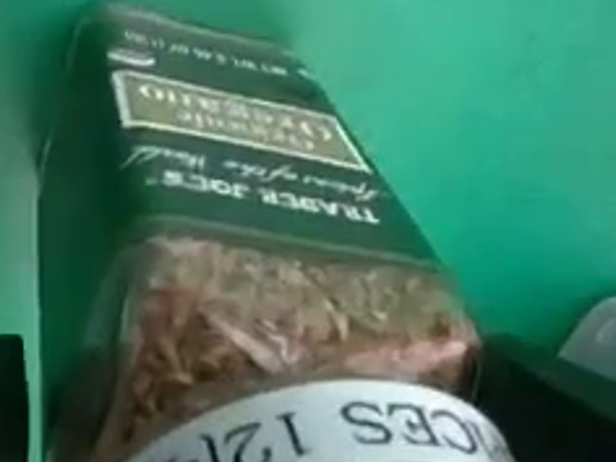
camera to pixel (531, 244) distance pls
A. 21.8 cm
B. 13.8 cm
A. 21.8 cm

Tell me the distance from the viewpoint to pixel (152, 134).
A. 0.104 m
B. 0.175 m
A. 0.104 m

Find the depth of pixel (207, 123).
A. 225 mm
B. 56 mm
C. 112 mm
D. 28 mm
C. 112 mm

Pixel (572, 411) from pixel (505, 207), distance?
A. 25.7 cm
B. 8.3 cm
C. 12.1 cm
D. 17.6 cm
C. 12.1 cm

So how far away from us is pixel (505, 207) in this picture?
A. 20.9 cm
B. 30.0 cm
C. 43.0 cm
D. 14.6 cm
A. 20.9 cm

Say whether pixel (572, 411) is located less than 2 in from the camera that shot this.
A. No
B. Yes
A. No

